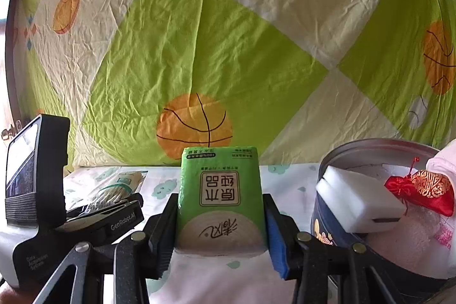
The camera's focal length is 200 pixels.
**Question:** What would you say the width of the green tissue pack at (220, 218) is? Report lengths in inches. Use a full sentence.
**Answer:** The breadth of the green tissue pack at (220, 218) is about 1.8 in.

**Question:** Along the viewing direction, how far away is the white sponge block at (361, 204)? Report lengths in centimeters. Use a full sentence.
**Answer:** The distance between the lens and the white sponge block at (361, 204) is 10.6 cm.

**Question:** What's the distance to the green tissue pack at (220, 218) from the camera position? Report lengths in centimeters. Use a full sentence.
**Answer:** In this image, the depth of the green tissue pack at (220, 218) is roughly 9.7 cm.

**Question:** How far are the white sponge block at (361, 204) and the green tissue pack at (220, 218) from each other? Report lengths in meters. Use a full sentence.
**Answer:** The distance separating the white sponge block at (361, 204) and the green tissue pack at (220, 218) is roughly 0.100 m.

